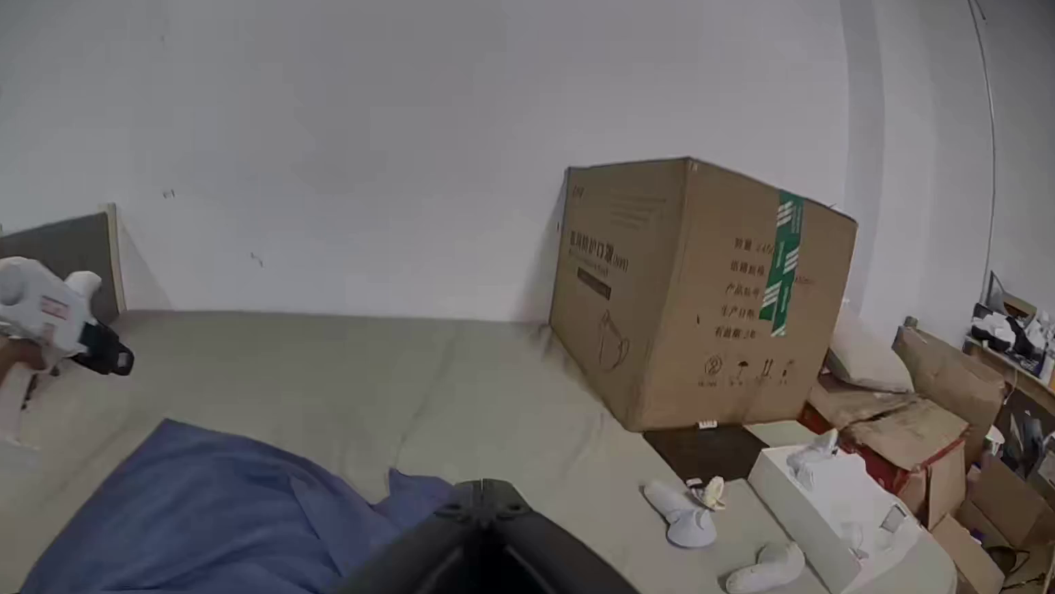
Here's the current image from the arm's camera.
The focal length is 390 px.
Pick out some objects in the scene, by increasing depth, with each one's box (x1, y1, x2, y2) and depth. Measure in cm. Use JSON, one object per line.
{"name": "white sock", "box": [642, 481, 716, 548], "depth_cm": 40.7}
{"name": "large cardboard box", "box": [550, 159, 856, 431], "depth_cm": 58.8}

